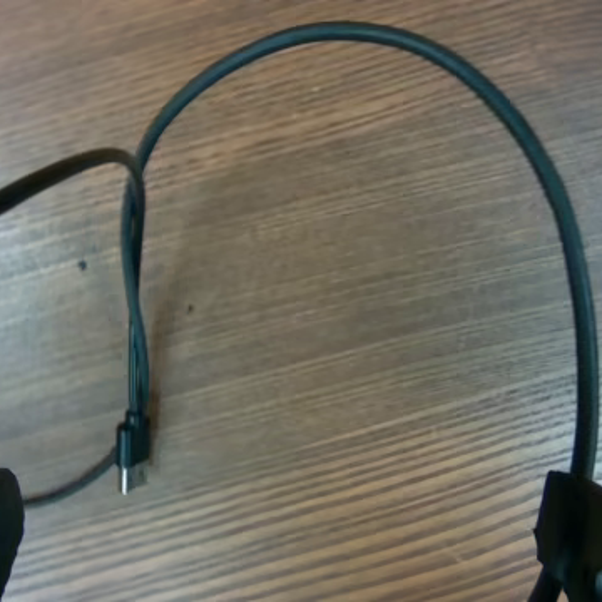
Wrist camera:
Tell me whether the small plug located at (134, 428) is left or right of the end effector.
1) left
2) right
1

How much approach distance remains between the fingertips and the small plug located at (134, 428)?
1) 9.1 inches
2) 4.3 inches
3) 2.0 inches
2

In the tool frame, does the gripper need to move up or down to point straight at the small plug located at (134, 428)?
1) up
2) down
2

